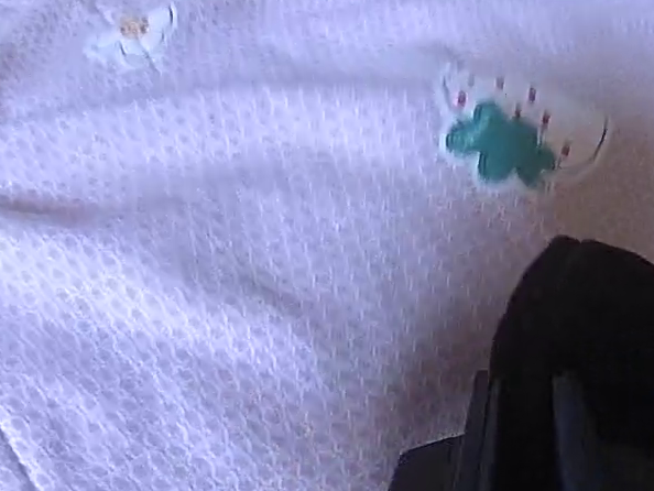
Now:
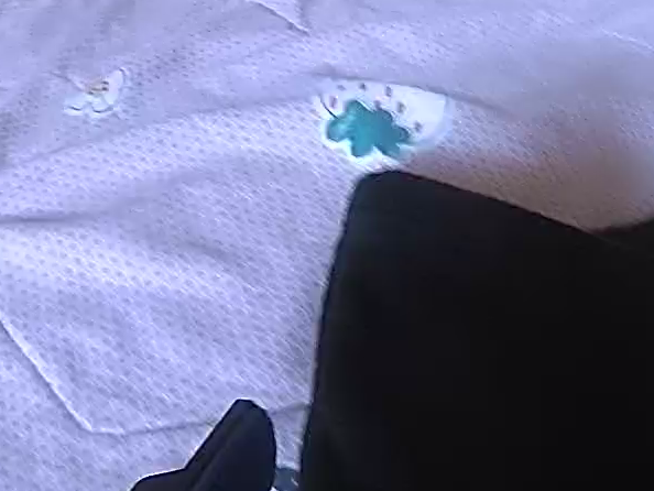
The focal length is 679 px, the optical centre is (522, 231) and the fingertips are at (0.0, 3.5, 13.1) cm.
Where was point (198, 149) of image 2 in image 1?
[265, 136]
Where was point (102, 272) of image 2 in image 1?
[112, 306]
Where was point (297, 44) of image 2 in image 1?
[401, 8]
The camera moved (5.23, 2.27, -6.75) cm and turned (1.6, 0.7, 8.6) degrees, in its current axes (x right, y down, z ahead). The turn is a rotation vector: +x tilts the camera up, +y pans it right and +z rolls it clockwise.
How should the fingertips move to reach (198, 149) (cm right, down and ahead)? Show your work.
In image 1: (265, 136)
Lens distortion: too large to triangulate
Depth ≈ 25.5 cm
Right of the camera ≈ -13.3 cm
Down from the camera ≈ -3.4 cm
Offset = (right, down, depth) - fingertips = (-13.3, -3.4, 25.5) - (0.0, 3.5, 13.1) = (-13.3, -6.9, 12.4) cm
Between the fingers? no
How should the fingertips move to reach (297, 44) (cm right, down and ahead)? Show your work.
In image 1: (401, 8)
Lens distortion: too large to triangulate
Depth ≈ 32.5 cm
Right of the camera ≈ -11.5 cm
Down from the camera ≈ -9.5 cm
Offset = (right, down, depth) - fingertips = (-11.5, -9.5, 32.5) - (0.0, 3.5, 13.1) = (-11.5, -13.0, 19.4) cm
Between the fingers? no
